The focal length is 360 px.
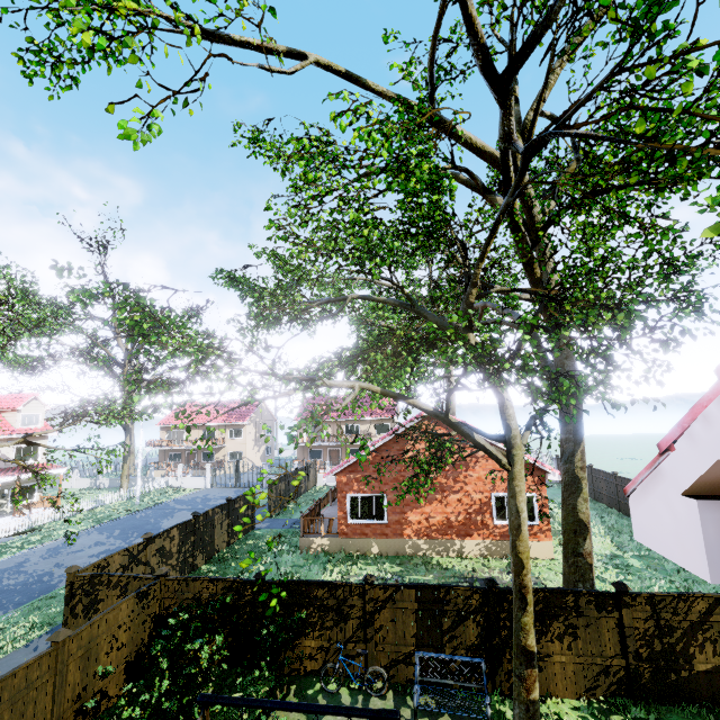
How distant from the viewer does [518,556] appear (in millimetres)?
7574

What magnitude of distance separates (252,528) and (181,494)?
57.0ft

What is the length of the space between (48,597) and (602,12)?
2915 cm

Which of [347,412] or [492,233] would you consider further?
[347,412]

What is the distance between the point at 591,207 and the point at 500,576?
14.7 metres

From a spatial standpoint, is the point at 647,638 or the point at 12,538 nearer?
the point at 647,638

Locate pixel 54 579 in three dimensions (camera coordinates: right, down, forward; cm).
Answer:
(-1412, 1017, 1664)

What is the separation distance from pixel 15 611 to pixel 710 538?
21.4 metres

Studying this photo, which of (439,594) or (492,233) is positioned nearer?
(492,233)

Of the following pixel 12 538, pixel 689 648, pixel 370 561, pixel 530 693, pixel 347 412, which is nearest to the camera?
pixel 530 693

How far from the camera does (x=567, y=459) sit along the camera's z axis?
12.2 meters

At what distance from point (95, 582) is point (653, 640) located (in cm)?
1487

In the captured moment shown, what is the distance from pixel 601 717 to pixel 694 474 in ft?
35.0

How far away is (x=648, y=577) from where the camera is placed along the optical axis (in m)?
14.3

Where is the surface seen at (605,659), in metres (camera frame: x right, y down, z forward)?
(5.75, 7.01, 8.42)

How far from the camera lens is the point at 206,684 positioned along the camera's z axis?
7.73m

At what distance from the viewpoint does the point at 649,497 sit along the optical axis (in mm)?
1685

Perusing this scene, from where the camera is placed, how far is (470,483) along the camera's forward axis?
17.3 meters

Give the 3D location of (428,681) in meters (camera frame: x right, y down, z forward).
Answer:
(1.70, 8.00, 8.97)

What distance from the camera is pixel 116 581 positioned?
10.6m

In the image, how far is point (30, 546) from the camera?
21297mm

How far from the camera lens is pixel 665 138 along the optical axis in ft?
15.5

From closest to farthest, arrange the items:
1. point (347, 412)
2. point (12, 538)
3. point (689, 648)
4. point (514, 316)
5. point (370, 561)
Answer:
1. point (689, 648)
2. point (514, 316)
3. point (370, 561)
4. point (12, 538)
5. point (347, 412)
